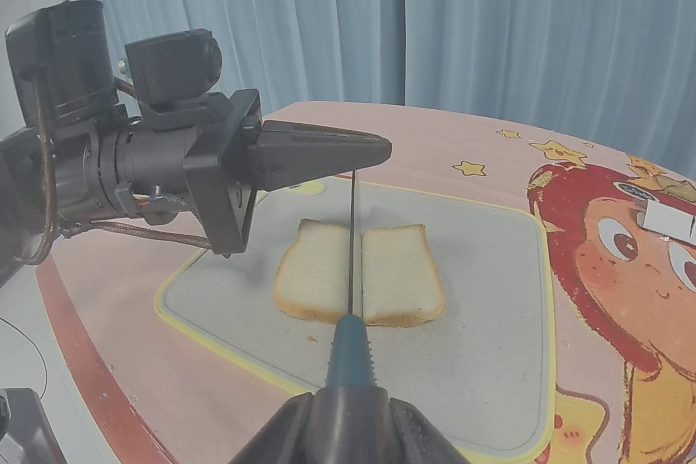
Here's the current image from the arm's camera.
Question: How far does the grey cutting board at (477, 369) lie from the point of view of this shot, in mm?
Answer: 130 millimeters

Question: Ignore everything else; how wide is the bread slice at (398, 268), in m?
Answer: 0.044 meters

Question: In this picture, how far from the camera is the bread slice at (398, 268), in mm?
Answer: 171 millimeters

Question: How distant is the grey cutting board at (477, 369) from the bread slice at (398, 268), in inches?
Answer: 2.9 inches

